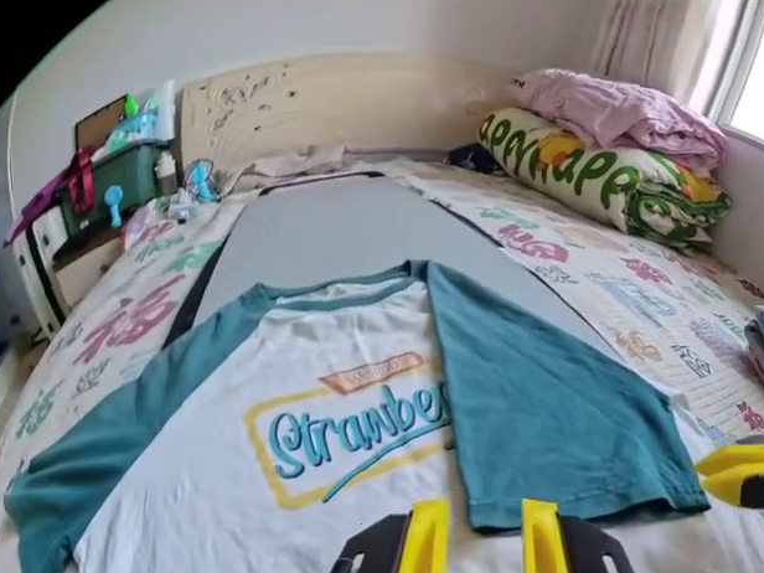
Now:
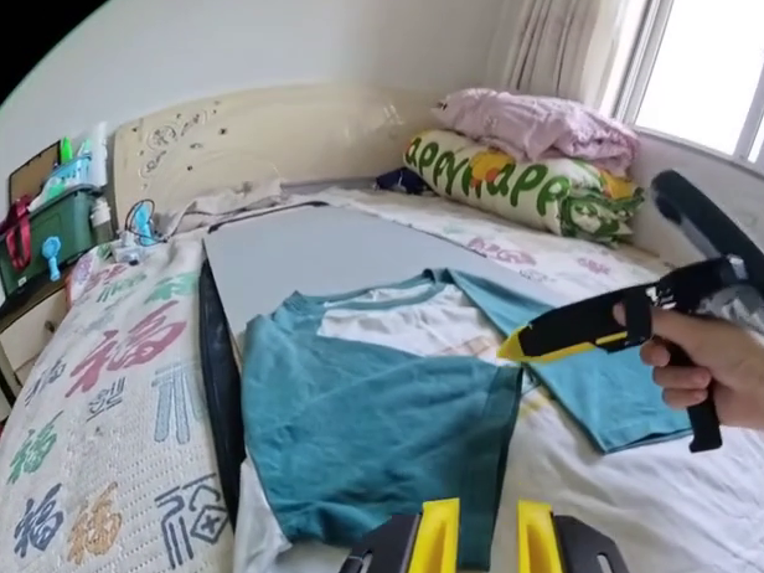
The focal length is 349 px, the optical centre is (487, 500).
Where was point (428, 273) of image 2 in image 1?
[407, 265]
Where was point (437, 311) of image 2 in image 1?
[379, 316]
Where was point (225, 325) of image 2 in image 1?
[193, 315]
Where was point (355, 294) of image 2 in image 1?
[313, 289]
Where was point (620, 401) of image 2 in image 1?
[548, 460]
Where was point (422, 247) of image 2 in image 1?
[432, 232]
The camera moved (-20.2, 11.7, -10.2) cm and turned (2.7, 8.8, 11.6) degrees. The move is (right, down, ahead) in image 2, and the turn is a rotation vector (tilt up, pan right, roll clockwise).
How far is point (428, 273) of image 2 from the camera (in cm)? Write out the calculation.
Match in image 1: (407, 265)
Lens distortion: too large to triangulate
Depth ≈ 67.8 cm
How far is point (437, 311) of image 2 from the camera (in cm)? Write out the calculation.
Match in image 1: (379, 316)
Lens distortion: too large to triangulate
Depth ≈ 56.8 cm
